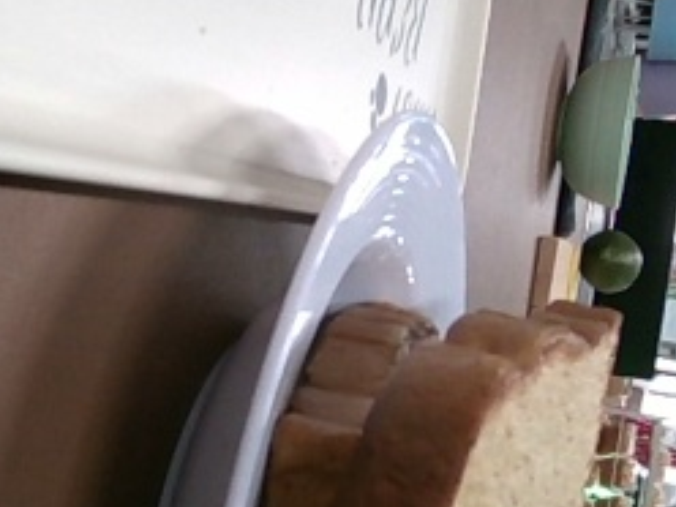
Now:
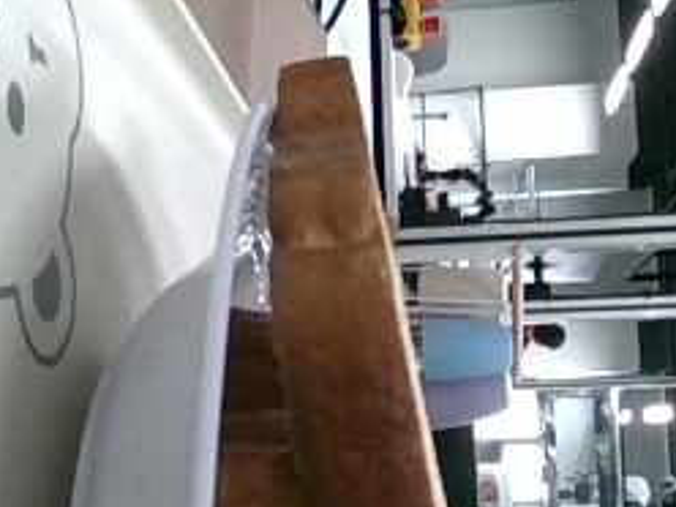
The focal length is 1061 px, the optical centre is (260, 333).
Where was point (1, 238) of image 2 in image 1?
out of view
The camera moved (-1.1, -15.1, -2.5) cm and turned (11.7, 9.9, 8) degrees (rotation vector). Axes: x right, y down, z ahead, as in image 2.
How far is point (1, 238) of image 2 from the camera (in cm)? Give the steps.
Match in image 1: out of view, so can't triangulate
Depth by eye ≈ 20.7 cm
